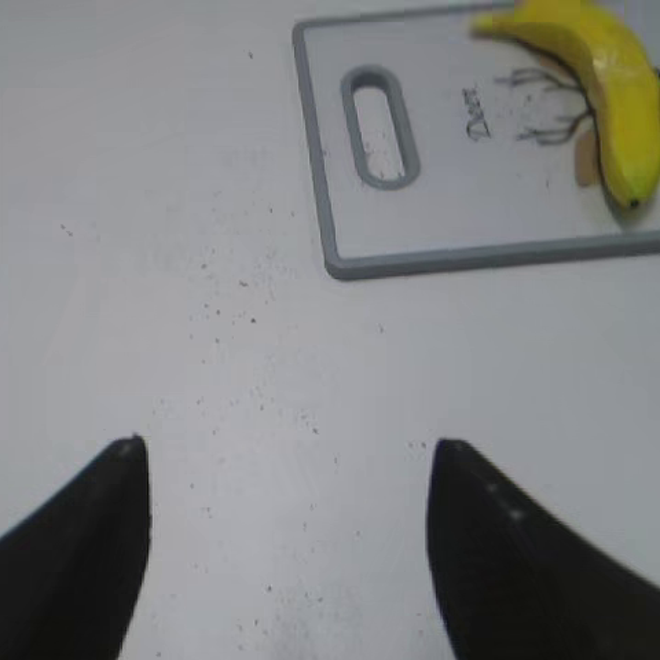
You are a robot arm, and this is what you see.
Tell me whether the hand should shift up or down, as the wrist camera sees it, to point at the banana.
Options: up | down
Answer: up
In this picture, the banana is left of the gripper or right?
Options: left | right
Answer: right
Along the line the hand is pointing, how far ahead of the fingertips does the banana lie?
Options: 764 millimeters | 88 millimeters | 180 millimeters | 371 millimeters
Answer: 371 millimeters
